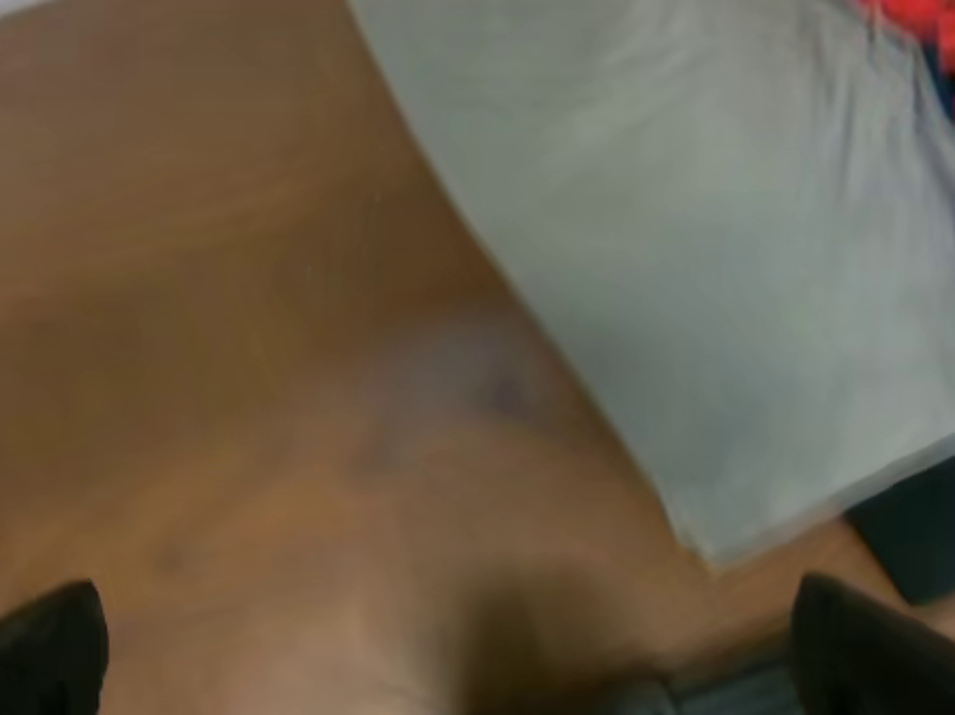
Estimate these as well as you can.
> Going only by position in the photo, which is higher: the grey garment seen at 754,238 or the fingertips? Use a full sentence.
The grey garment seen at 754,238 is higher in the photo.
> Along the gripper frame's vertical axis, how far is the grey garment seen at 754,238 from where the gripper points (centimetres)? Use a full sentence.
In gripper coordinates, the vertical correction needed to align with the grey garment seen at 754,238 is 3.4 centimetres down.
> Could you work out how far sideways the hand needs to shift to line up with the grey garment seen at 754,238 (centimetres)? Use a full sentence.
The left/right displacement of the grey garment seen at 754,238 relative to the tool tip is 20.2 centimetres right.
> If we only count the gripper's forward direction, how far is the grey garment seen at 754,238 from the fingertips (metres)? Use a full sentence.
For the fingertips to be even with the grey garment seen at 754,238, the arm must advance 0.380 metres.
